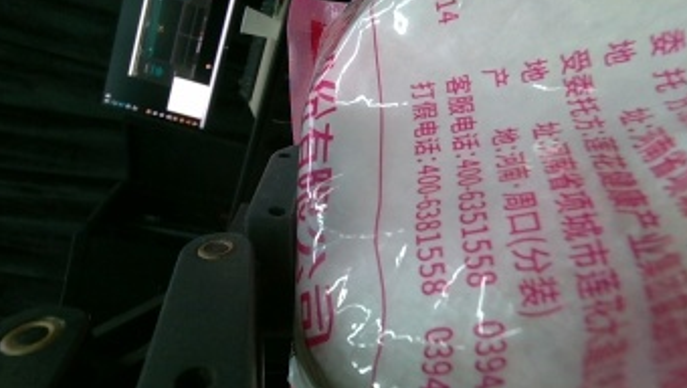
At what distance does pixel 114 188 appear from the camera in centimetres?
187.1

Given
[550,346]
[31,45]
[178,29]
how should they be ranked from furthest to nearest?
[31,45], [178,29], [550,346]

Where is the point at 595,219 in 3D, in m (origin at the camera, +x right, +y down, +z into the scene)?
(0.042, 0.004, 0.072)

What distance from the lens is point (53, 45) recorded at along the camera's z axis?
183.5 cm

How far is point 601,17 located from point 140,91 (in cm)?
174.3

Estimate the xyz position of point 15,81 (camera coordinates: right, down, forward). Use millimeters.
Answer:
(-1381, -473, 1852)

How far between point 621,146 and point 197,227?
1923 millimetres

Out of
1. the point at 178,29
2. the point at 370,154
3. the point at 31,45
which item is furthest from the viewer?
the point at 31,45

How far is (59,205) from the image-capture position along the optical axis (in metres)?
2.00

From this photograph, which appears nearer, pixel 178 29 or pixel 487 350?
pixel 487 350

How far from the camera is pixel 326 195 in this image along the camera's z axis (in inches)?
3.36

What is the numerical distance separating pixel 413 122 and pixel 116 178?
7.142ft

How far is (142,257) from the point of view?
61.90 inches

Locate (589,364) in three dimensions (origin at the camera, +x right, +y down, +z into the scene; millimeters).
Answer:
(36, 25, 64)

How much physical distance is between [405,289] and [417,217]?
13mm

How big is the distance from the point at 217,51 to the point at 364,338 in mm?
1682

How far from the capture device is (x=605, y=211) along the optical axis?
72 millimetres

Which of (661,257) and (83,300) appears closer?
(661,257)

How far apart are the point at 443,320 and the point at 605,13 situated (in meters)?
0.06

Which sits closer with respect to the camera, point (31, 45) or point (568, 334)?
point (568, 334)

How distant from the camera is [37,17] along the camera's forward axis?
5.900 feet

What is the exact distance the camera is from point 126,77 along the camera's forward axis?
157.8 cm

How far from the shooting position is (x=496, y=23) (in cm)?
8.5
